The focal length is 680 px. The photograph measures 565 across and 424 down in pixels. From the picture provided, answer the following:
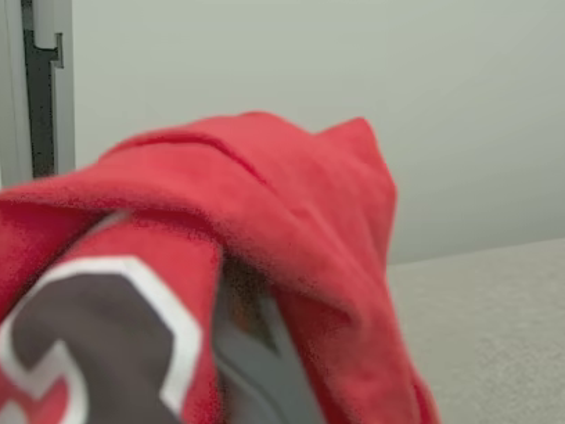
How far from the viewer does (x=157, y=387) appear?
6.5cm

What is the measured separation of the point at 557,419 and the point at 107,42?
486mm

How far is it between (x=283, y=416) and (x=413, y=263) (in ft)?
1.657

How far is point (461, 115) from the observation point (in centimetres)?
88.3

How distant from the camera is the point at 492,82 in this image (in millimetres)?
880

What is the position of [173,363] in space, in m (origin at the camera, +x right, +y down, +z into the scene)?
(-0.011, 0.015, 0.067)

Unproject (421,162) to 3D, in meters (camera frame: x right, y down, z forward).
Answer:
(0.173, -0.063, 0.888)

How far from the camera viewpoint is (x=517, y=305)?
511 mm

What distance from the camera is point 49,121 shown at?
64.5 cm

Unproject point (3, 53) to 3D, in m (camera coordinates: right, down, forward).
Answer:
(-0.255, -0.145, 0.592)

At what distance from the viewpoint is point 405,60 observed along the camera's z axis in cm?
80.2

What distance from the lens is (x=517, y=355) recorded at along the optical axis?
1.467ft

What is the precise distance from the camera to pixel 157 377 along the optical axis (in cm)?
6.6

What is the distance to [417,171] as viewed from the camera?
890mm
